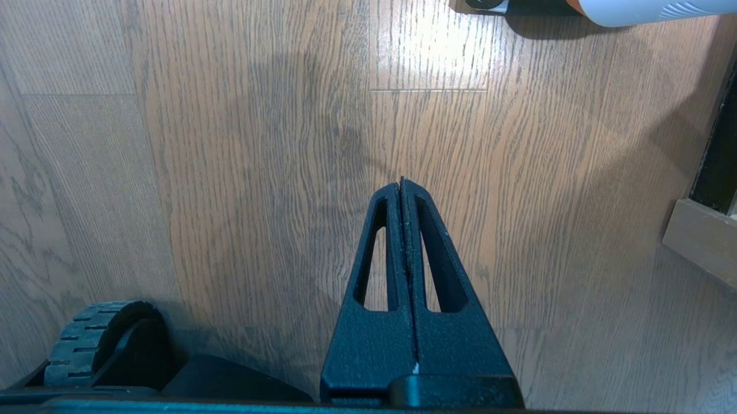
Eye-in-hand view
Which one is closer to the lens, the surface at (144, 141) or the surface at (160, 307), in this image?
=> The surface at (144, 141).
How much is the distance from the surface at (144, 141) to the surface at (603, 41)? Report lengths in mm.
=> 512 mm.
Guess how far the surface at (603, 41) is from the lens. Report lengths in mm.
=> 383 mm.
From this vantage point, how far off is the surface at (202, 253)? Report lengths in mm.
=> 466 mm.
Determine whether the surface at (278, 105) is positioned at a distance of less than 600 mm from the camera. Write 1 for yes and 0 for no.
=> 1
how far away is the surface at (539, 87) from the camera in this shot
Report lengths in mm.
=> 398 mm.
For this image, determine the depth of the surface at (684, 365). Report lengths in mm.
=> 544 mm.
